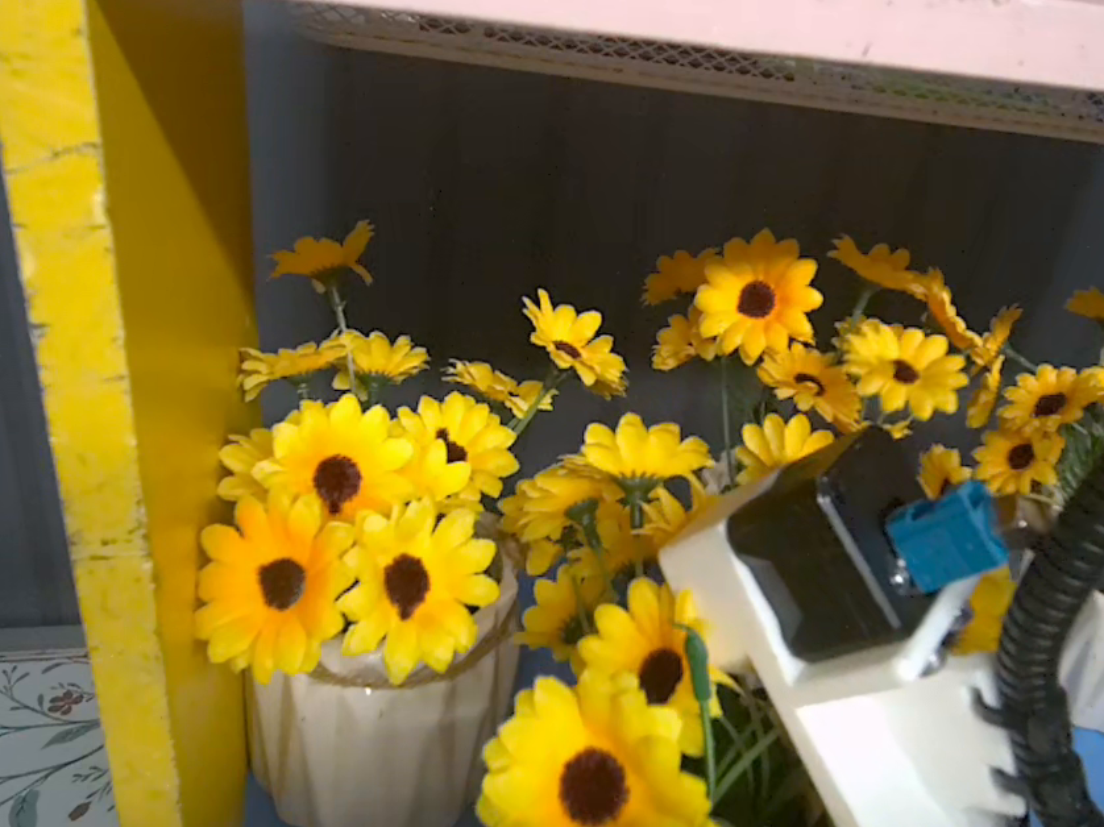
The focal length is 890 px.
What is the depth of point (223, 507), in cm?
23.1
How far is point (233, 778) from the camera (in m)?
0.265
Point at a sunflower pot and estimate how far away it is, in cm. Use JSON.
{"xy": [364, 753], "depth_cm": 26.6}
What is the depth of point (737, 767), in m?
0.146
